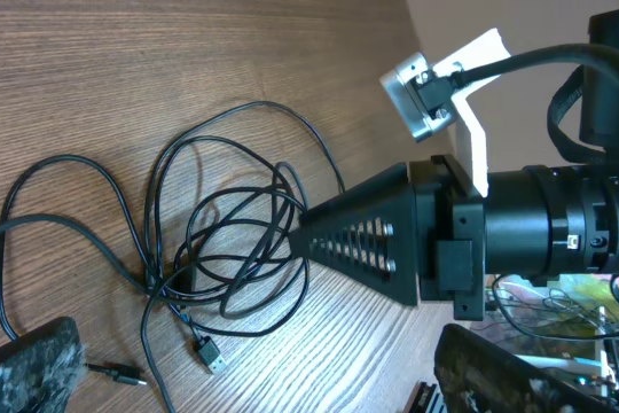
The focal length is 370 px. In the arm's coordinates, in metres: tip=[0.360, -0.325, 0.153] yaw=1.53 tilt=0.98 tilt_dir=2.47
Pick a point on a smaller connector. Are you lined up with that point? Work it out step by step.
Smaller connector: at (208, 350)
Spot straight below the gripper: (71, 322)
Gap right in the image ≈ 0.096 m
Gap up in the image ≈ -0.020 m
Image right, in the arm's axes = (cos(yaw), sin(yaw)) = (cos(1.53), sin(1.53)) = (0.041, 0.999)
Image up, in the arm's axes = (-sin(yaw), cos(yaw)) = (-0.999, 0.041)
Move = gap right × image right + gap up × image up = 0.096 × (0.041, 0.999) + (-0.020) × (-0.999, 0.041) = (0.024, 0.095) m
New position = tip + move = (0.360, -0.325) + (0.024, 0.095) = (0.384, -0.230) m
Distance to move = √(0.024² + 0.095²) = 0.098 m
Lined up (within 0.02 m)? 0.098 ≥ 0.02, so no
